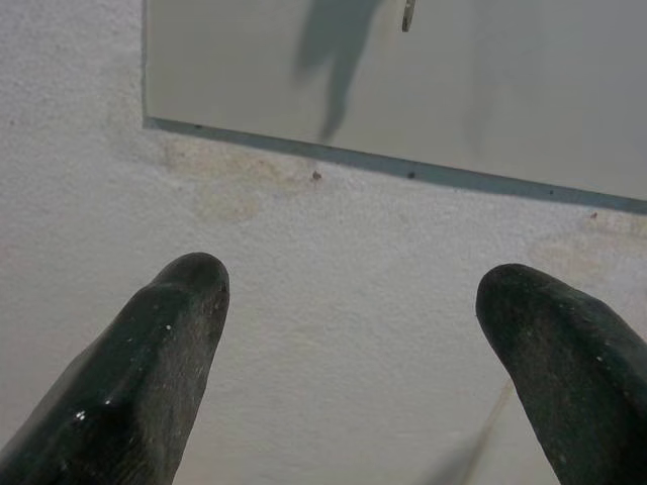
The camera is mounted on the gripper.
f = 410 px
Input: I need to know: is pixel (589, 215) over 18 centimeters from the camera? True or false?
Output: True
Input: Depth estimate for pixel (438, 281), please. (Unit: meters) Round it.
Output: 0.25 meters
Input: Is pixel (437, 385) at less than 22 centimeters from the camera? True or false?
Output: False
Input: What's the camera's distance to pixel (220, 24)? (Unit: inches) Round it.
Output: 7 inches
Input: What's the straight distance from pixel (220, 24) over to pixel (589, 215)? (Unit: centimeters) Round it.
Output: 22 centimeters
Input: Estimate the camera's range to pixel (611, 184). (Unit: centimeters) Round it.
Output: 22 centimeters
